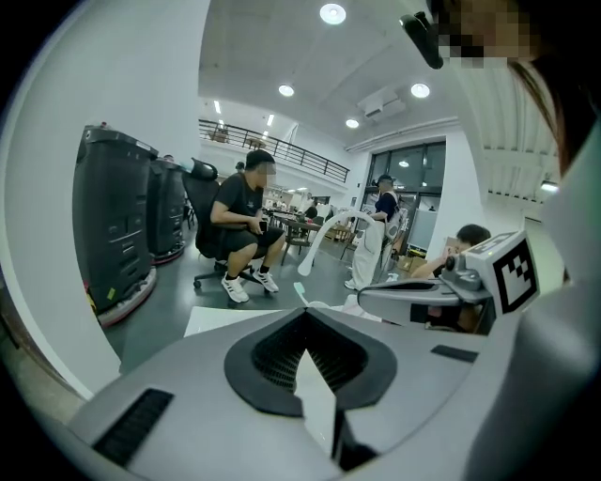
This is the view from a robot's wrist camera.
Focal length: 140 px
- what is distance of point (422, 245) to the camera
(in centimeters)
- 372 cm
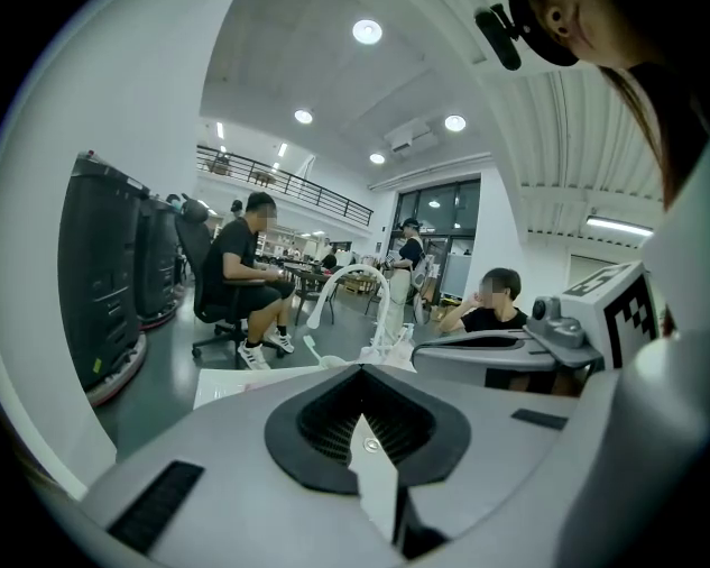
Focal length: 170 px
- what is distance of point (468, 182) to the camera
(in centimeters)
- 437 cm
